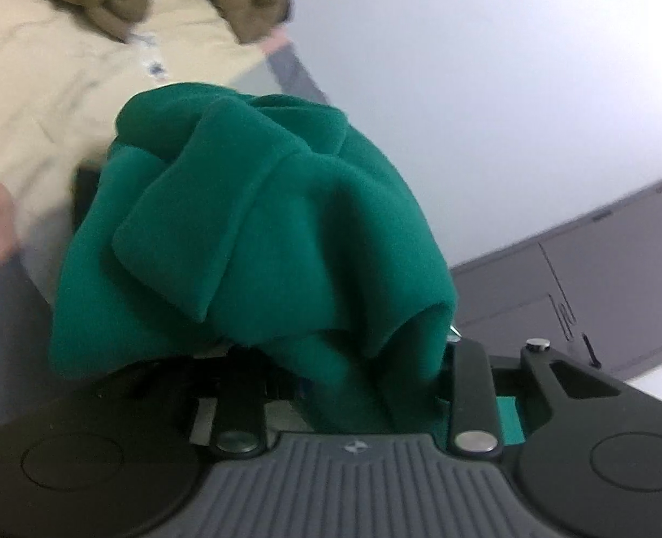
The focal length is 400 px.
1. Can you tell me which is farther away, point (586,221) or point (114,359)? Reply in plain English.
Of the pair point (586,221) and point (114,359), the one farther out is point (586,221).
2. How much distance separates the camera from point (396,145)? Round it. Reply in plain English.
The distance from the camera to point (396,145) is 1.7 m.
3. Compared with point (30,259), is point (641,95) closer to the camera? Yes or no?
No
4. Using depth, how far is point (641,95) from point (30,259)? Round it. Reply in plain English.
Point (641,95) and point (30,259) sit about 2.1 m from each other.
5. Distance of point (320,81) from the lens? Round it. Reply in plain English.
The z-distance from the camera to point (320,81) is 1.5 m.
